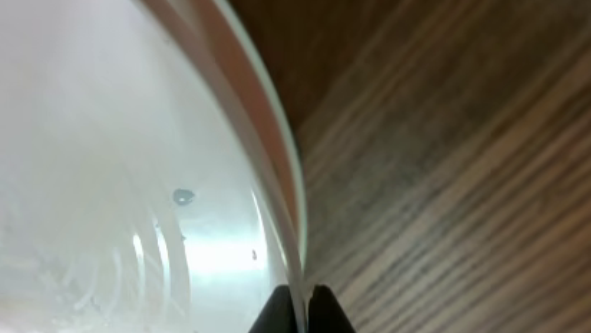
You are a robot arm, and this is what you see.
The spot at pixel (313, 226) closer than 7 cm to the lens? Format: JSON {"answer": false}
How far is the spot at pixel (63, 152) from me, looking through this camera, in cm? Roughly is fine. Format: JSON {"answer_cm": 11}
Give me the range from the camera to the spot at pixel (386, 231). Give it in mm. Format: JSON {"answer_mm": 127}
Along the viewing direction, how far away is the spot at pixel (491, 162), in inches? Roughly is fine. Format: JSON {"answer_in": 4}
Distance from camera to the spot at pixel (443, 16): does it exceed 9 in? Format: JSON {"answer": false}
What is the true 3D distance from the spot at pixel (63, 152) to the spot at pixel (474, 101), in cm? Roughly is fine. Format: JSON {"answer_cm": 10}
